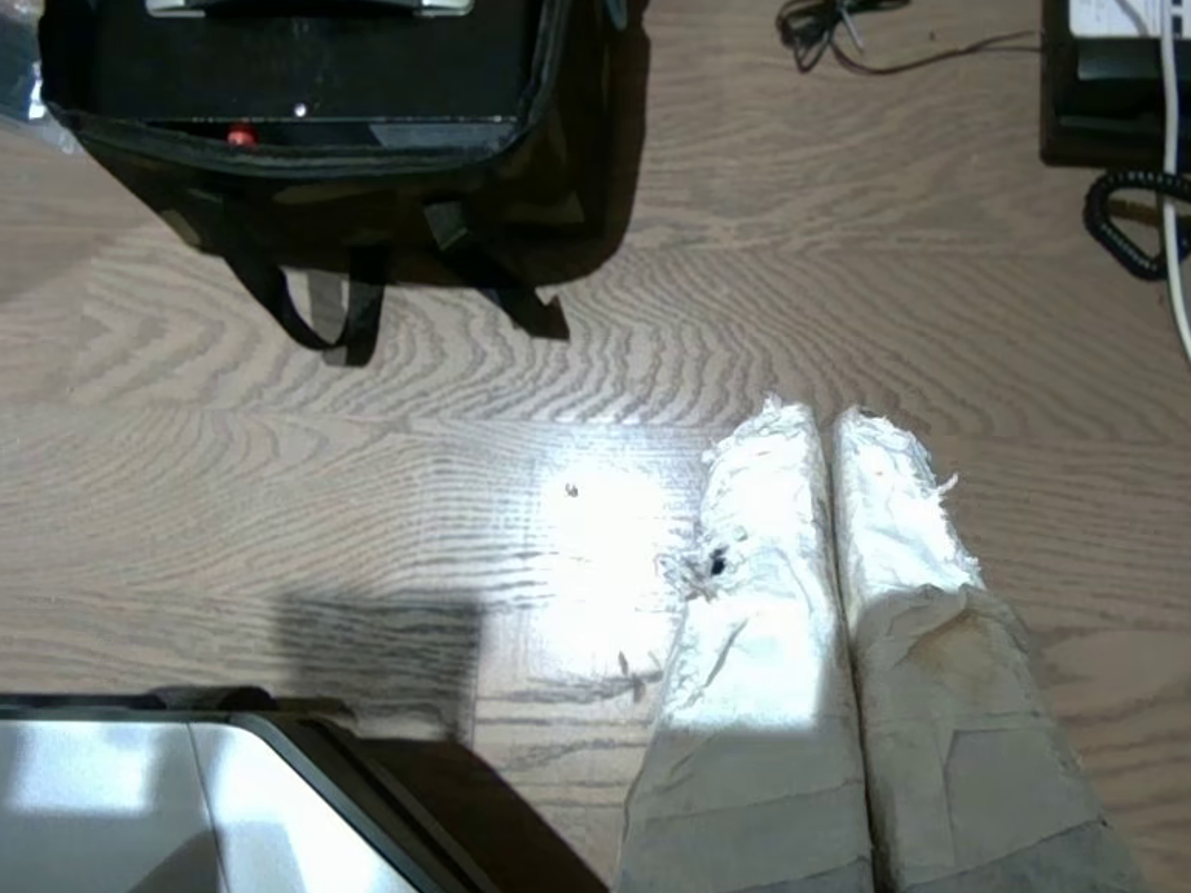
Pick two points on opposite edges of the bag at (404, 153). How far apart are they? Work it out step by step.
Actual size ~ 31.7 cm
Opposite edges: (90, 153), (610, 153)
Apparent size = 610 - 90 = 520 px
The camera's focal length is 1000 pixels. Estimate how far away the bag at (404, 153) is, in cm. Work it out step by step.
Depth = focal length * actual size / apparent size = 1000 * 31.7 / 520 = 61.0 cm
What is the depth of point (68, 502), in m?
0.708
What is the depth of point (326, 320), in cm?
73.0
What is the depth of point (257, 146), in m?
0.593
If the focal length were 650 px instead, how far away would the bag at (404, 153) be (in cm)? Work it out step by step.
Depth = focal length * actual size / apparent size = 650 * 31.7 / 520 = 39.6 cm
